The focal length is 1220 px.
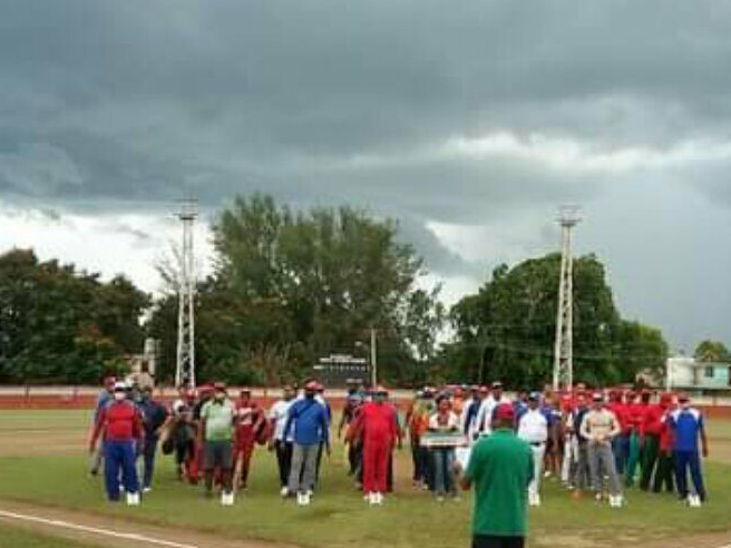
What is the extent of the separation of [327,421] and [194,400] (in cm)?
353

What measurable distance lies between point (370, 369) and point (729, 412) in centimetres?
2289

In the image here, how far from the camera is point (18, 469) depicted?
25743 millimetres

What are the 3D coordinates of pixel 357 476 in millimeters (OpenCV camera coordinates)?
(-155, 3747, 22399)

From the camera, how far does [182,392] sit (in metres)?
22.5

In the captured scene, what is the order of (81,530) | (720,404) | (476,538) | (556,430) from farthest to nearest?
(720,404) → (556,430) → (81,530) → (476,538)

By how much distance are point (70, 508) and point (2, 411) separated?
1768 inches

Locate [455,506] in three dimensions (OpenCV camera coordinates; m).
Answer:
(1.39, 3.60, 18.68)

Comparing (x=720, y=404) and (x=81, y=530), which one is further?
(x=720, y=404)

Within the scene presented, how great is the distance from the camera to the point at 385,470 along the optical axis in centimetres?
2009

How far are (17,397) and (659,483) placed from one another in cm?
5101

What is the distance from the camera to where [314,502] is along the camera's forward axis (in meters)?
19.0

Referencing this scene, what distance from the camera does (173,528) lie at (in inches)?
645

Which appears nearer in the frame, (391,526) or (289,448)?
(391,526)

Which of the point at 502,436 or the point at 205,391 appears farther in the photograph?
the point at 205,391

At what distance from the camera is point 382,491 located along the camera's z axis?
792 inches

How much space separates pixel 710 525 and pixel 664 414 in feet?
14.8

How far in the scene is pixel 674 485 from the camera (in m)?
22.4

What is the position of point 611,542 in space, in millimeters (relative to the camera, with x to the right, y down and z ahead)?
(3111, 3409, 15189)

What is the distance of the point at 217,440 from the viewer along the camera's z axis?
1932 cm

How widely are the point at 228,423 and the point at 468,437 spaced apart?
4145 mm

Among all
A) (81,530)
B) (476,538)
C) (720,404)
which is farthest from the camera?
(720,404)

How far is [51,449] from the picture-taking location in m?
32.9
